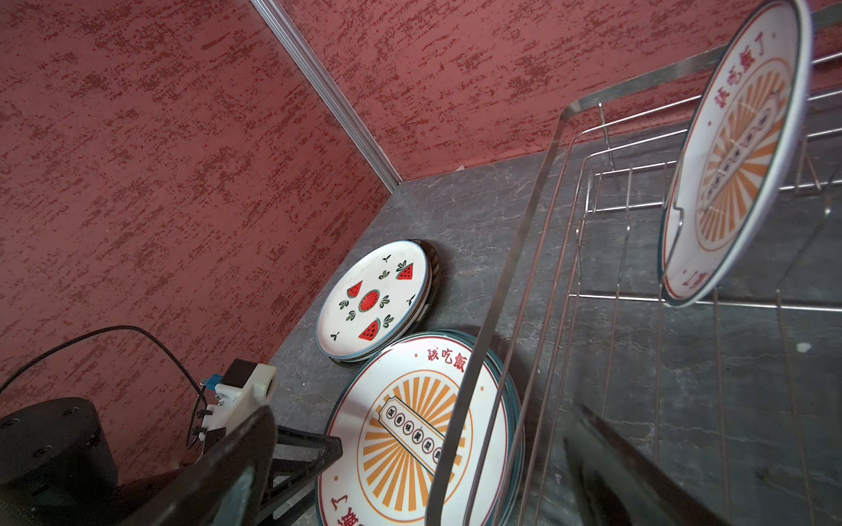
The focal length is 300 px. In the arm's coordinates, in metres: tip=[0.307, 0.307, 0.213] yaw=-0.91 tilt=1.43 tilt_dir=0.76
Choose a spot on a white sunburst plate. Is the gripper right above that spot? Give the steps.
White sunburst plate: pixel (743, 136)
Spot straight below the gripper: below the image
Gap right in the image ~ 0.189 m
Gap up in the image ~ 0.133 m
Image right, in the arm's axes = (cos(yaw), sin(yaw)) = (cos(-0.91), sin(-0.91)) = (0.614, -0.790)
Image up, in the arm's axes = (-sin(yaw), cos(yaw)) = (0.790, 0.614)
Move = gap right * image right + gap up * image up = 0.189 * (0.614, -0.790) + 0.133 * (0.790, 0.614) = (0.221, -0.068) m
Goal = tip + move = (0.307, 0.307) + (0.221, -0.068) = (0.528, 0.239) m
Length of the move = sqrt(0.221**2 + (-0.068)**2) = 0.231 m
Lined up (within 0.02 m)? 0.231 >= 0.02, so no
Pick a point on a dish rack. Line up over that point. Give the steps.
Dish rack: pixel (615, 185)
Spot straight below the gripper: below the image
Gap right in the image ~ 0.179 m
Gap up in the image ~ 0.302 m
Image right, in the arm's axes = (cos(yaw), sin(yaw)) = (cos(-0.91), sin(-0.91)) = (0.614, -0.790)
Image up, in the arm's axes = (-sin(yaw), cos(yaw)) = (0.790, 0.614)
Move = gap right * image right + gap up * image up = 0.179 * (0.614, -0.790) + 0.302 * (0.790, 0.614) = (0.348, 0.044) m
Goal = tip + move = (0.307, 0.307) + (0.348, 0.044) = (0.655, 0.351) m
Length of the move = sqrt(0.348**2 + 0.044**2) = 0.351 m
Already lined up (within 0.02 m)? 0.351 >= 0.02, so no
